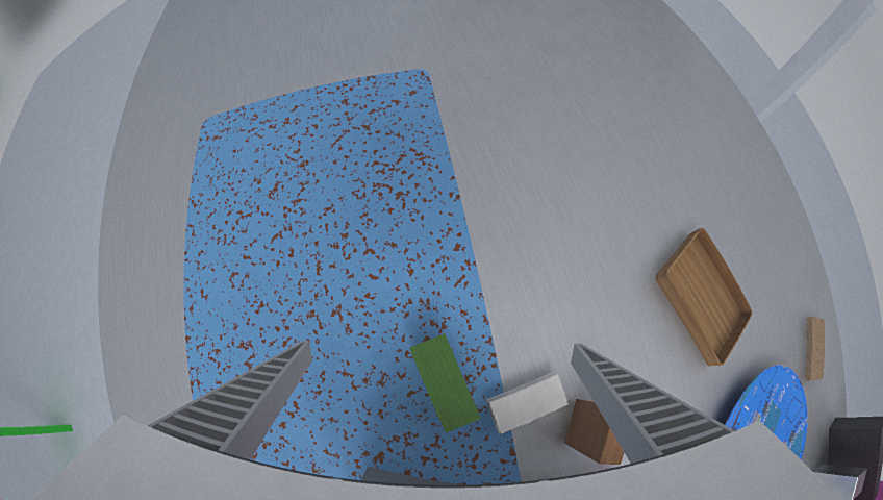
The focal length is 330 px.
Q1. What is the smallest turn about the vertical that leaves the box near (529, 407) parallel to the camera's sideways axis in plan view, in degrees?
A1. 19

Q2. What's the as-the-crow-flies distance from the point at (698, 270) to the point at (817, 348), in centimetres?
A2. 31.2

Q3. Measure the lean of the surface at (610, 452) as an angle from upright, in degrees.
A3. 90

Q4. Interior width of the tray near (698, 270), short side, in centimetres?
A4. 8.2

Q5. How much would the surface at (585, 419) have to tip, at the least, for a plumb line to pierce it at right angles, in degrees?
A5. 90

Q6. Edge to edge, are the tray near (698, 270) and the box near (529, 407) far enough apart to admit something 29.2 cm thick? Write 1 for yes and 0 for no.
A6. 0

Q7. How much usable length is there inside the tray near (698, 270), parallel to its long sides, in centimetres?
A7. 11.9

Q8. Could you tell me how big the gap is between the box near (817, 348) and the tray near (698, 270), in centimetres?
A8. 19.8

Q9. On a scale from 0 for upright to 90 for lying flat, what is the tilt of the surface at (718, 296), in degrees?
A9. 90

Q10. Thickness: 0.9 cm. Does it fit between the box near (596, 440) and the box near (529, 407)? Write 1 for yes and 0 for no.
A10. 1

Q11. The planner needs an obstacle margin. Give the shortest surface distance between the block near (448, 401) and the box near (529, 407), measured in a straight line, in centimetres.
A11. 1.1

